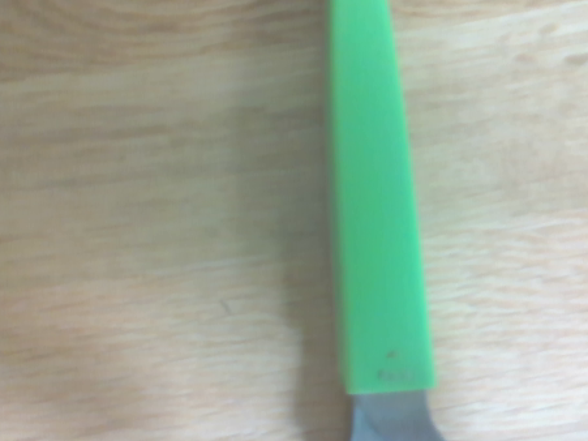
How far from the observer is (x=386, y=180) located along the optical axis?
0.17m

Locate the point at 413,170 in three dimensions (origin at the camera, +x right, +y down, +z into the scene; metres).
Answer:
(0.029, -0.012, 0.188)

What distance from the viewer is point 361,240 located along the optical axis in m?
0.17

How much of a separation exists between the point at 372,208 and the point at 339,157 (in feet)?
0.04

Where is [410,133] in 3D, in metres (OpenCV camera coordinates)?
(0.028, -0.021, 0.189)

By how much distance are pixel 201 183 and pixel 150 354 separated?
0.04 m

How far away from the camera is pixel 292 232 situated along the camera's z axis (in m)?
0.19

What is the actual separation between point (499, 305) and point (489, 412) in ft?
0.08

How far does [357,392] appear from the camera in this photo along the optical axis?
0.546 feet

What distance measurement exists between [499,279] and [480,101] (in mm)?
43

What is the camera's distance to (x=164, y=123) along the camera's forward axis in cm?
19.0

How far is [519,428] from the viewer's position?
18.4cm

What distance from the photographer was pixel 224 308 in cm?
18.8

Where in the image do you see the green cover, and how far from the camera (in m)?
(372, 182), 0.165 m

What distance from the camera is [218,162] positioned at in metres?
0.19
